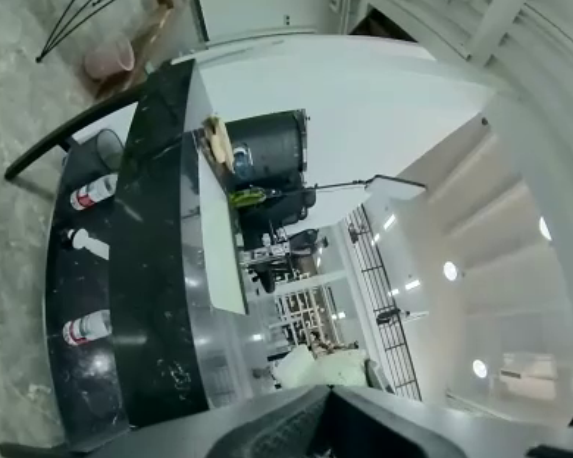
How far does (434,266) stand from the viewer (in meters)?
5.583

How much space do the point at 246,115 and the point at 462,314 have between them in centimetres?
708.7

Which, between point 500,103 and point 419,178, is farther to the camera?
point 419,178

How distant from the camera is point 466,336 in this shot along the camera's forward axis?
15.131 feet

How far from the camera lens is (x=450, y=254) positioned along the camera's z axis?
18.023 ft

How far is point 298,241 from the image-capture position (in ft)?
9.064

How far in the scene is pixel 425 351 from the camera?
5.074 meters

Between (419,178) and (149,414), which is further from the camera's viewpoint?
(419,178)

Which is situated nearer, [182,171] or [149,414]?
[149,414]

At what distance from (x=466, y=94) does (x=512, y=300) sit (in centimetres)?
539.5

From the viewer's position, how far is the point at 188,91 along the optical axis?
542 mm

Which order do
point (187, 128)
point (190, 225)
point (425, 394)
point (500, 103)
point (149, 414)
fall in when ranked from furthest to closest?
point (425, 394), point (500, 103), point (187, 128), point (190, 225), point (149, 414)

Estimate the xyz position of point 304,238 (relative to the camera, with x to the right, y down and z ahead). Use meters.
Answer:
(0.227, 0.117, 2.780)

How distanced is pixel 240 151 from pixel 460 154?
6570 mm

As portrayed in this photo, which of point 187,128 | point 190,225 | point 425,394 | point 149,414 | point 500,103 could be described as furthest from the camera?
point 425,394

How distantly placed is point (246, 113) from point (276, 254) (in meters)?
0.924

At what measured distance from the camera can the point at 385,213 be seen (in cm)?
662.8

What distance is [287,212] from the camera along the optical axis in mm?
2395

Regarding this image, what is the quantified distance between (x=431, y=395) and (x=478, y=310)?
3078 mm

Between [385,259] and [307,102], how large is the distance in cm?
606.0

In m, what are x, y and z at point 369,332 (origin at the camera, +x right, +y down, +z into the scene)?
(2.254, 2.834, 5.326)

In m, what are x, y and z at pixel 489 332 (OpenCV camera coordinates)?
(5.355, 2.545, 3.887)

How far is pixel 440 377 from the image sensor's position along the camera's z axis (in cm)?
466.6
